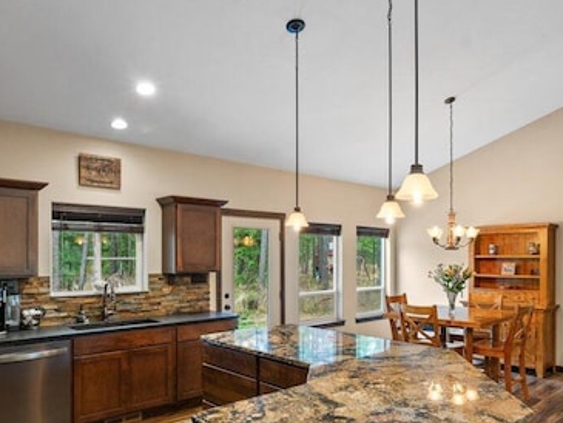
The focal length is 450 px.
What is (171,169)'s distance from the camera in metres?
5.15

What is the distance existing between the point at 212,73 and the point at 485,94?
3010 mm

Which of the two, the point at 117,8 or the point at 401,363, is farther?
the point at 117,8

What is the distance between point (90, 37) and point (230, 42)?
0.95m

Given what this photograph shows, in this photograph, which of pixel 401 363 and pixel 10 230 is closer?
pixel 401 363

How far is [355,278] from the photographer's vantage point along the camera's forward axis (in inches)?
268

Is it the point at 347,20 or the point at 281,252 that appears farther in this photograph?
the point at 281,252

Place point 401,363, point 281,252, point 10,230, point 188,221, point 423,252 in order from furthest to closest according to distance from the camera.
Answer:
point 423,252, point 281,252, point 188,221, point 10,230, point 401,363

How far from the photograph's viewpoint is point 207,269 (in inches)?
195

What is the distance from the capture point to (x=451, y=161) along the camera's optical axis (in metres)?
6.53

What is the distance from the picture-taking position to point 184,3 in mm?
3149

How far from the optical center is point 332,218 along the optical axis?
21.6 feet

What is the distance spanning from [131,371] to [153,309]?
83 centimetres

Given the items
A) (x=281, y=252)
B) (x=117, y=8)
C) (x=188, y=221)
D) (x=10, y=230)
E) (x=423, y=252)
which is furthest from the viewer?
(x=423, y=252)

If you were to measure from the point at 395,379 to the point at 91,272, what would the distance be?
3.49 m

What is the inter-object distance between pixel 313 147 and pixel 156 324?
8.85ft

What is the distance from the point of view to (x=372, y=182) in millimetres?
7049

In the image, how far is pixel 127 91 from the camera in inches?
159

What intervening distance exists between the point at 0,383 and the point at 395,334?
368cm

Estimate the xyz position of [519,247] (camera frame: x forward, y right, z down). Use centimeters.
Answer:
(581, 326, 50)

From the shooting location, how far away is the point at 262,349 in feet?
9.41

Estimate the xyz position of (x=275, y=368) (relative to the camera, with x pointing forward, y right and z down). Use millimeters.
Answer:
(2743, -32, 978)

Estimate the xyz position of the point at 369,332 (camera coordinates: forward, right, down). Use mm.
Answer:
(6945, 1420, 1947)
